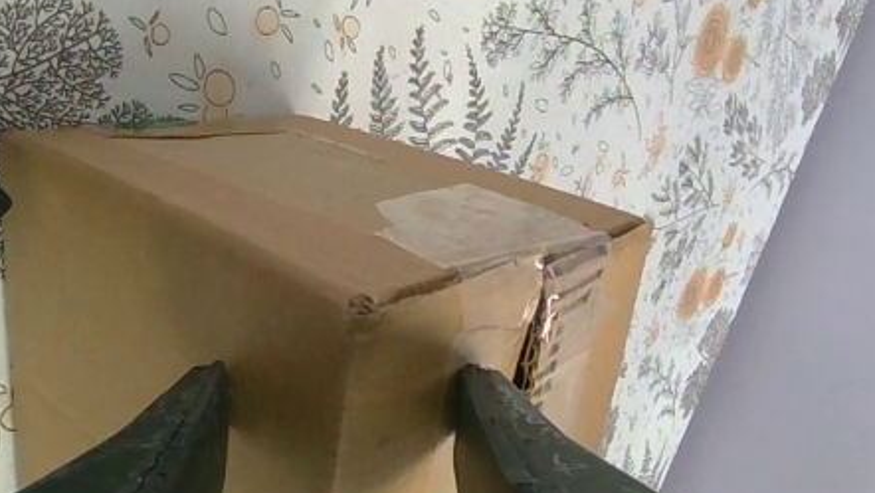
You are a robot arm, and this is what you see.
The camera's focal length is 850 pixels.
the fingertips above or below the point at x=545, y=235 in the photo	Below.
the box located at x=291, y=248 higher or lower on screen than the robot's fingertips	Higher.
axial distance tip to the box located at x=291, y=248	1.0cm.
